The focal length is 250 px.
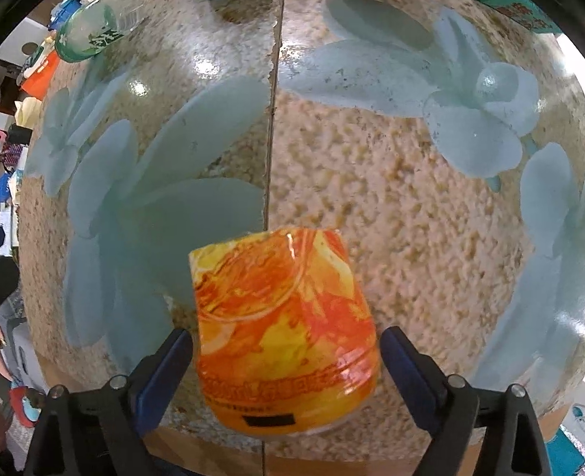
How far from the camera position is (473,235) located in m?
0.106

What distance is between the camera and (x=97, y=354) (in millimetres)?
141

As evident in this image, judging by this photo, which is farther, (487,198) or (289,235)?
(487,198)

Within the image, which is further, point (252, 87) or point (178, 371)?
point (252, 87)

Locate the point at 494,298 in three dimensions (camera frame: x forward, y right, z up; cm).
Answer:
(10.3, 11.4, -3.0)

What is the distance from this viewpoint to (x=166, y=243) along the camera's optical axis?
12.8 cm

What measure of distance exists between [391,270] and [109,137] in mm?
202

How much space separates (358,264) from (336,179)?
41 millimetres

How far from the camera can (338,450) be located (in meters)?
0.115

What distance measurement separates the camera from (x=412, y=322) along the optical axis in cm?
11.0

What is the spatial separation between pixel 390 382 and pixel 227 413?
97mm

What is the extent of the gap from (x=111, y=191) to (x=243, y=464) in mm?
217

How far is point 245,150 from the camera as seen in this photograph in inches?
4.77

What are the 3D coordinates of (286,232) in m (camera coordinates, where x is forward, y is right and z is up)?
(0.066, -0.002, 0.001)

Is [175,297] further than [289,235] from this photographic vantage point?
Yes

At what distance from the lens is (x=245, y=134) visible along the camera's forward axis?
12.1 cm

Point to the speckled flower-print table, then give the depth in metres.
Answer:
(387, 187), 0.112 metres

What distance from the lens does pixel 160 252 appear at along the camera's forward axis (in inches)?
5.06
